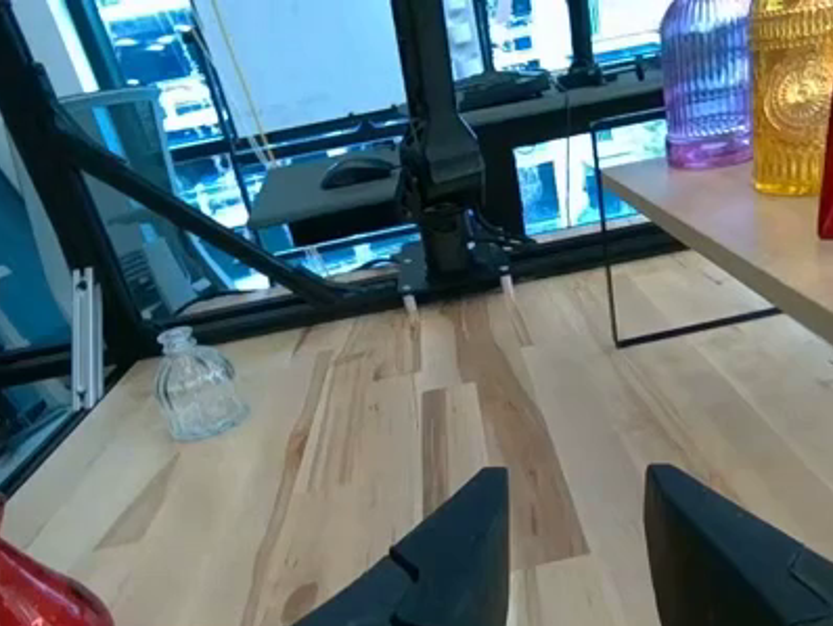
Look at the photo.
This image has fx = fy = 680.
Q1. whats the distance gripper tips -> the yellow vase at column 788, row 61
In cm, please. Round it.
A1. 31

